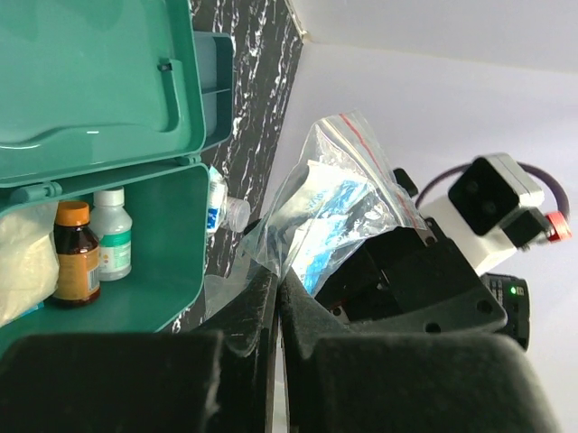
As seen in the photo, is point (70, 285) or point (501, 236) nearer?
point (501, 236)

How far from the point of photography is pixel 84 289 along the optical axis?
0.338 metres

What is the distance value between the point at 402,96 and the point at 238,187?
47.1 cm

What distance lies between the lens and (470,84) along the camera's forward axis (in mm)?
828

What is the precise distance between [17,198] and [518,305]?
0.328 metres

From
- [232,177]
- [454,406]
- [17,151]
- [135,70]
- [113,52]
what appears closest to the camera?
[454,406]

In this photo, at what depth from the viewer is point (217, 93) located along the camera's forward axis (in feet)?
1.813

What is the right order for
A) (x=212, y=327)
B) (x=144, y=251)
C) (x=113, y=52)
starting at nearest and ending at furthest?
(x=212, y=327), (x=113, y=52), (x=144, y=251)

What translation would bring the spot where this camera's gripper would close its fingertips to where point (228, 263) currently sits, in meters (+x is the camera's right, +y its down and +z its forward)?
(-0.114, 0.078, 0.619)

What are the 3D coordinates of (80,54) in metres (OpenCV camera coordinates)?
(-0.139, -0.113, 0.241)

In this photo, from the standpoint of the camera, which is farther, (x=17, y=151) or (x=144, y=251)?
(x=144, y=251)

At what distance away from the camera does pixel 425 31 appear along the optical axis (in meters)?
0.772

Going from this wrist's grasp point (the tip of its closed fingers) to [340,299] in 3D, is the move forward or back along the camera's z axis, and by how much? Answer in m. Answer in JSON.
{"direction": "forward", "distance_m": 0.085}

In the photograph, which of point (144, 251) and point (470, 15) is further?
point (470, 15)

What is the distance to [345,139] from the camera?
0.162 meters

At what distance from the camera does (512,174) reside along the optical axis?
21.2 centimetres

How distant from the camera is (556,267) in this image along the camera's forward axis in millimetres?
727

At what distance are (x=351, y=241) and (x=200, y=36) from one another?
437 millimetres

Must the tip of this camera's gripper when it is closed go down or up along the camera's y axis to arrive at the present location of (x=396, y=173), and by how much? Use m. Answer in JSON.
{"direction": "up", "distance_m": 0.050}

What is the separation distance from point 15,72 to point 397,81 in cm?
84.0

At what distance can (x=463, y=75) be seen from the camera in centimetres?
83.3

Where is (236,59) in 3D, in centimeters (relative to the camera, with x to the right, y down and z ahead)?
(-7.8, -27.0, 59.4)

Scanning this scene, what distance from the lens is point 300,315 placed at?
0.274ft

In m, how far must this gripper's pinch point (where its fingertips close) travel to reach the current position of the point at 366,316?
0.109

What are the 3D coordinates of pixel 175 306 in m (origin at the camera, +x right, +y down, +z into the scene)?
(-0.112, 0.092, 0.371)

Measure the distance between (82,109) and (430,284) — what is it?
256 millimetres

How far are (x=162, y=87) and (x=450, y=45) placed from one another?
745 mm
